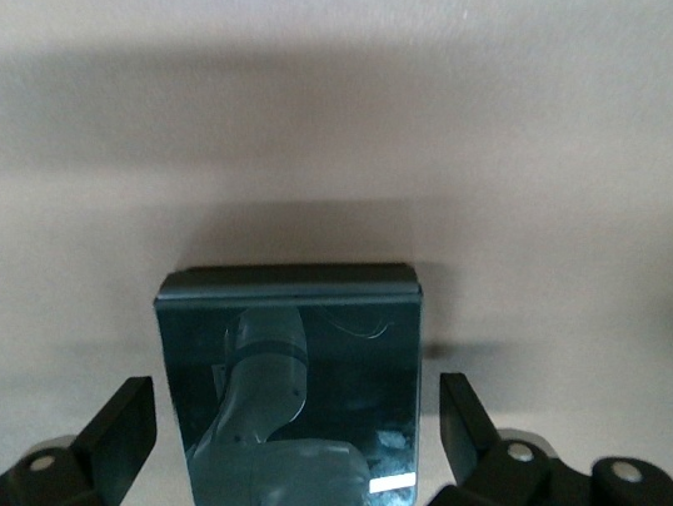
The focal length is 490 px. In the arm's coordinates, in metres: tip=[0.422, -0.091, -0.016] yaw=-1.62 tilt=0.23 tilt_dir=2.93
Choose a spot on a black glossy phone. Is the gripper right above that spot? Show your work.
Black glossy phone: pixel (289, 393)
Spot straight below the gripper: (297, 383)
Gap right in the picture ≈ 0.001 m
Gap up in the picture ≈ 0.020 m (measured in the arm's xy plane; from this camera angle, the point appears below the landing spot)
Picture right, in the arm's axes = (cos(yaw), sin(yaw)) = (cos(-1.62), sin(-1.62)) = (-0.049, -0.999)
Picture up, in the arm's axes = (-sin(yaw), cos(yaw)) = (0.999, -0.049)
Move = gap right * picture right + gap up * picture up = 0.001 * (-0.049, -0.999) + 0.020 * (0.999, -0.049) = (0.020, -0.002) m
Goal = tip + move = (0.422, -0.091) + (0.020, -0.002) = (0.442, -0.093) m
Length of the move = sqrt(0.020^2 + (-0.002)^2) = 0.02010 m
Lined up (within 0.02 m)? 0.02010 >= 0.02, so no
